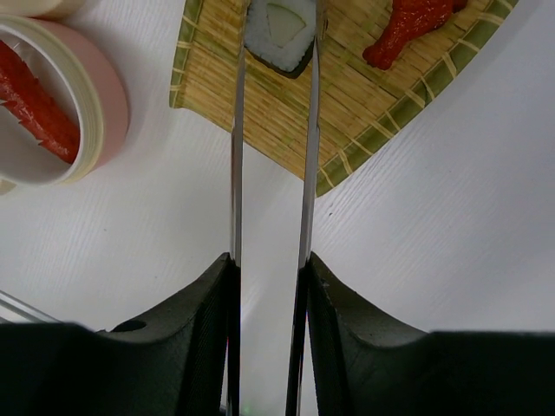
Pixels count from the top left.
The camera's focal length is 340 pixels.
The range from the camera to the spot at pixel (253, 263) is 31.6 cm.
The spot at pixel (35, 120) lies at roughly 24.1 cm from the camera.
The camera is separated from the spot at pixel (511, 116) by 23.1 cm.
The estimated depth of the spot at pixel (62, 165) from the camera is 26.1 cm.
